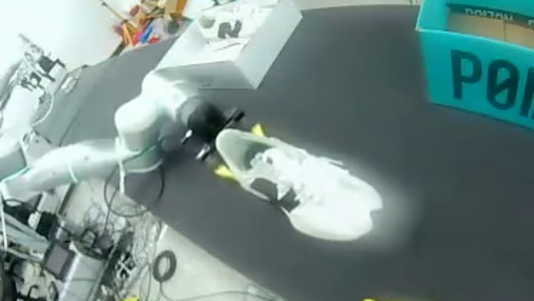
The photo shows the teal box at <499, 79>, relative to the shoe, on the right.
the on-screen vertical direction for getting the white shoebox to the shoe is down
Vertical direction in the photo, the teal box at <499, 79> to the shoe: down.
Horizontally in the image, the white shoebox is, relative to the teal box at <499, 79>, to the left.
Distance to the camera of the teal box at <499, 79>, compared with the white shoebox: closer.
